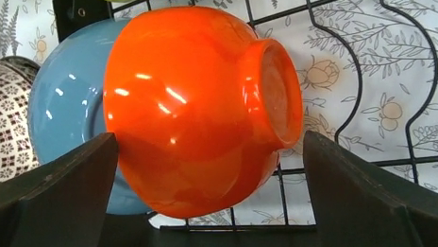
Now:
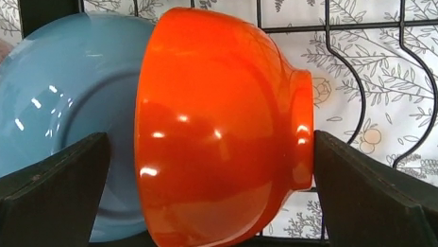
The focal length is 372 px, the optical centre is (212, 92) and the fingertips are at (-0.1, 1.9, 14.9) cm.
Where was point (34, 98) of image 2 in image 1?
[57, 88]
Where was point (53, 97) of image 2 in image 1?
[73, 84]
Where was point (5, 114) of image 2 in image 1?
[40, 111]
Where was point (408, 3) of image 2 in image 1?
out of view
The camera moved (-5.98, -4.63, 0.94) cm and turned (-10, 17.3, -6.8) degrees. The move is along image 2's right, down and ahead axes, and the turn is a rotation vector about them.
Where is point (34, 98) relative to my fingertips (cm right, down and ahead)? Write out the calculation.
In image 1: (57, 88)
Lens distortion: small
Without the rotation = (57, 88) rotated by (10, -17.3, 6.8) degrees = (-99, -16)
Shift in x = -99 - 34 = -133 px
Pixels from centre = -99 - 212 = -311 px
Depth = (focal length · move right - pixels from centre · move ahead) / shift = (372 · (-5.98) - (-311) · 0.94) / (-133) = (-2224.56 - (-292.34)) / (-133) = -1932.22 / (-133) = 14.5 cm
Right of the camera = (x - centre x) · depth / focal length = (34 - 212) · 14.5 / 372 = -6.9 cm
Down from the camera = (y - centre y) · depth / focal length = (98 - 92) · 14.5 / 372 = 0.2 cm
Offset = (right, down, depth) - fingertips = (-6.9, 0.2, 14.5) - (-0.1, 1.9, 14.9) = (-6.8, -1.7, -0.4) cm
Would the fingertips close on that exact spot? no
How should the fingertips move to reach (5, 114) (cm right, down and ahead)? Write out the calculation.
In image 1: (40, 111)
Lens distortion: small
Without the rotation = (40, 111) rotated by (10, -17.3, 6.8) degrees = (-125, 9)
Shift in x = -125 - 5 = -130 px
Pixels from centre = -125 - 212 = -337 px
Depth = (focal length · move right - pixels from centre · move ahead) / shift = (372 · (-5.98) - (-337) · 0.94) / (-130) = (-2224.56 - (-316.78)) / (-130) = -1907.78 / (-130) = 14.7 cm
Right of the camera = (x - centre x) · depth / focal length = (5 - 212) · 14.7 / 372 = -8.2 cm
Down from the camera = (y - centre y) · depth / focal length = (114 - 92) · 14.7 / 372 = 0.9 cm
Offset = (right, down, depth) - fingertips = (-8.2, 0.9, 14.7) - (-0.1, 1.9, 14.9) = (-8.1, -1.0, -0.2) cm
Would the fingertips close on that exact spot? no
